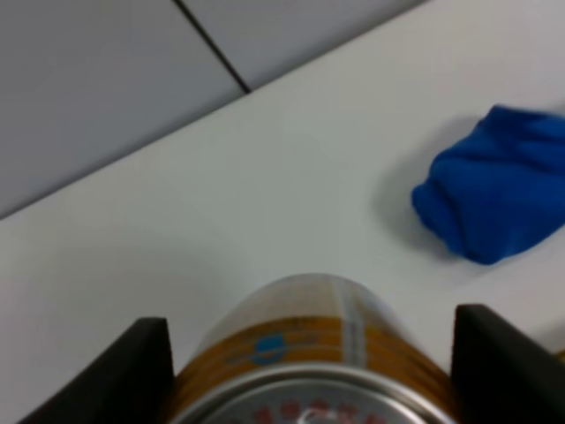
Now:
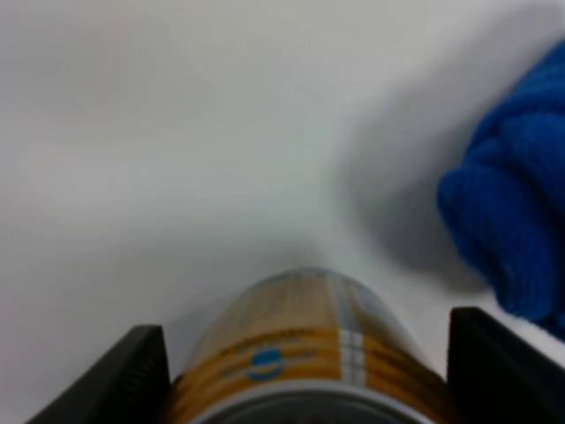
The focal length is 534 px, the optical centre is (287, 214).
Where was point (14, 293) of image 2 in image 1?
[205, 296]
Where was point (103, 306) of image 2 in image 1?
[248, 300]
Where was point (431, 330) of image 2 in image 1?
[419, 302]
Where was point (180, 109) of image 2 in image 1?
[283, 200]
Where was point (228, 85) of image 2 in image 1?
[305, 186]
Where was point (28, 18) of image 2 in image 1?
[214, 167]
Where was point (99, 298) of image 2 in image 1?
[246, 296]
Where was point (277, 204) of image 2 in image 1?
[332, 241]
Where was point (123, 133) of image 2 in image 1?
[256, 214]
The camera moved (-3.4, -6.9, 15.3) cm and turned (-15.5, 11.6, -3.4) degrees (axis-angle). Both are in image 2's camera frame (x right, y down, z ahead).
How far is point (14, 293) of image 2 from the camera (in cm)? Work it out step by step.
Match in image 1: (205, 296)
Lens distortion: small
With the camera's turn undone = (205, 296) rotated by (15.5, -11.6, 3.4) degrees = (88, 142)
Disparity in y = 142 - 293 = -151 px
Pixels from centre = 142 - 214 = -72 px
Depth = (focal length * move down - pixels from centre * move ahead) / disparity = (534 * (-6.9) - (-72) * 15.3) / (-151) = (-3684.6 - (-1101.6)) / (-151) = -2583 / (-151) = 17.1 cm
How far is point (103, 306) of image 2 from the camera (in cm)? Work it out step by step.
Match in image 1: (248, 300)
Lens distortion: small
With the camera's turn undone = (248, 300) rotated by (15.5, -11.6, 3.4) degrees = (135, 149)
Disparity in y = 149 - 306 = -157 px
Pixels from centre = 149 - 214 = -65 px
Depth = (focal length * move down - pixels from centre * move ahead) / disparity = (534 * (-6.9) - (-65) * 15.3) / (-157) = (-3684.6 - (-994.5)) / (-157) = -2690.1 / (-157) = 17.1 cm
